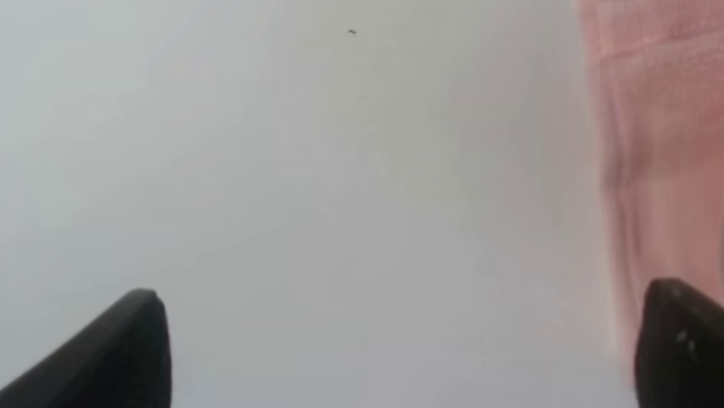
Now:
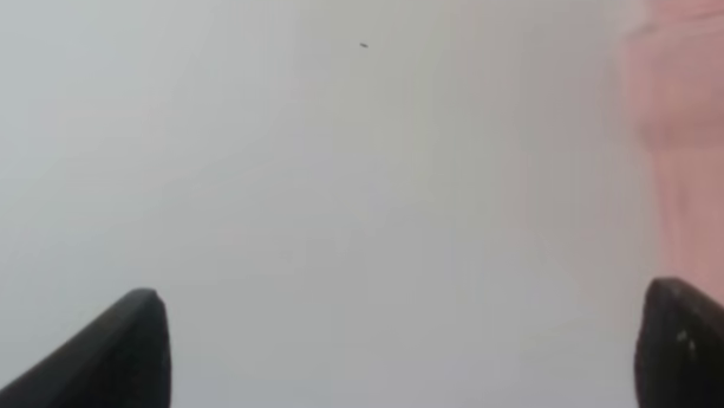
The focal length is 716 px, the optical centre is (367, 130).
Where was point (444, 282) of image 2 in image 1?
[441, 287]
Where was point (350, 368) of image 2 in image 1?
[339, 377]
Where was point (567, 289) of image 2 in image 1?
[573, 296]
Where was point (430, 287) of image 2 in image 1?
[426, 293]
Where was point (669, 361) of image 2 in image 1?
on the gripper
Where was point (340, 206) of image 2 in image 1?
[330, 205]
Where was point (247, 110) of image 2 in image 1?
[230, 100]
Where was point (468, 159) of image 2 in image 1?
[469, 156]
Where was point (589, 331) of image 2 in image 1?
[596, 342]
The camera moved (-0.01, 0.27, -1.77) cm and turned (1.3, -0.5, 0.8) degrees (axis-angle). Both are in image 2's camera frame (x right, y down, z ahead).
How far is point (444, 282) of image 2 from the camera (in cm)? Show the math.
Match in image 1: (441, 287)
Lens distortion: small
With the camera's turn undone = (441, 287) rotated by (-1.3, 0.5, -0.8) degrees = (450, 303)
Disparity in y = 303 - 282 = 21 px
Pixels from centre = 303 - 130 = 173 px
Depth = (focal length × move down - pixels from centre × move ahead) / disparity = (716 × 0.27 - 173 × (-1.77)) / 21 = (193.32 - (-306.21)) / 21 = 499.53 / 21 = 23.8 cm
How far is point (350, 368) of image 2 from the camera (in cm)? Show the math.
Match in image 1: (339, 377)
Lens distortion: small
With the camera's turn undone = (339, 377) rotated by (-1.3, 0.5, -0.8) degrees = (349, 396)
Disparity in y = 396 - 368 = 28 px
Pixels from centre = 396 - 130 = 266 px
Depth = (focal length × move down - pixels from centre × move ahead) / disparity = (716 × 0.27 - 266 × (-1.77)) / 28 = (193.32 - (-470.82)) / 28 = 664.14 / 28 = 23.7 cm
